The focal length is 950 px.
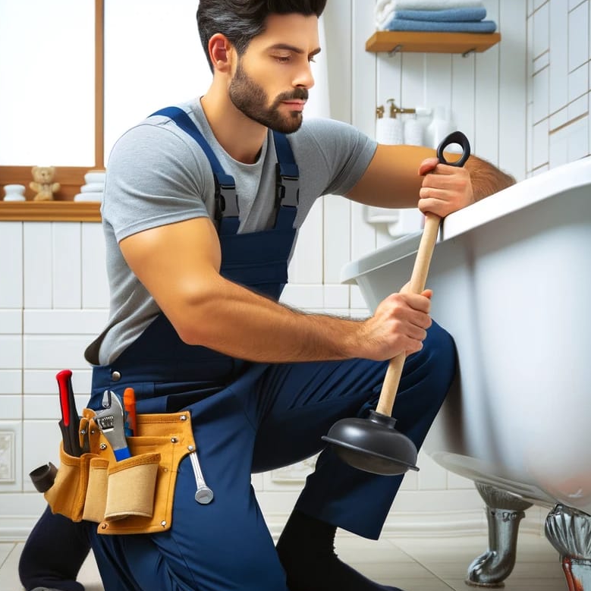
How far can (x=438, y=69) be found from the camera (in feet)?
9.36

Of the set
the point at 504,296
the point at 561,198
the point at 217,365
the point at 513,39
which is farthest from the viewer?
the point at 513,39

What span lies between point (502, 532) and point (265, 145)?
96cm

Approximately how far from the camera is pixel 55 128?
291 centimetres

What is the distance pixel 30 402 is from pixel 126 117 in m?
0.92

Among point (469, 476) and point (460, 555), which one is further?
point (460, 555)

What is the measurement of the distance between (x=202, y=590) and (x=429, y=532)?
1.35 metres

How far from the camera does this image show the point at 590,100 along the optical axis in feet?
8.15

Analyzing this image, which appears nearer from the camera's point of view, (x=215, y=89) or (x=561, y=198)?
(x=561, y=198)

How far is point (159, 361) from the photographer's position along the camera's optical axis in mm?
1669

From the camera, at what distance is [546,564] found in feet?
7.46

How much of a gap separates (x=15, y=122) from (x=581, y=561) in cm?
218

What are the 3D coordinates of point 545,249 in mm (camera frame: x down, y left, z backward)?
(-61, -330, -1254)

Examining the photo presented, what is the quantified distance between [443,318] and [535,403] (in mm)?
382

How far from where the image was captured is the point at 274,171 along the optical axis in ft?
5.79

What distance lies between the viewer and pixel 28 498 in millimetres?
2624

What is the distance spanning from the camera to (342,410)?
5.76 ft

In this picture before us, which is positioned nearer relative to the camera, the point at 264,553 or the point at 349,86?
the point at 264,553

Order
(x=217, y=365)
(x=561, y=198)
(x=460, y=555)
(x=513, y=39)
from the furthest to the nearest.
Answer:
(x=513, y=39)
(x=460, y=555)
(x=217, y=365)
(x=561, y=198)

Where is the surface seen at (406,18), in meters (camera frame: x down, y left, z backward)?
(-0.78, -0.31, -2.68)

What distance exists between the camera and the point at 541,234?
1.25 m

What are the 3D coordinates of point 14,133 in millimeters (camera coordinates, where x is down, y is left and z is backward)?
(-490, 852, -2890)

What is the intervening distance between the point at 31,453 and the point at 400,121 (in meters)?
1.40
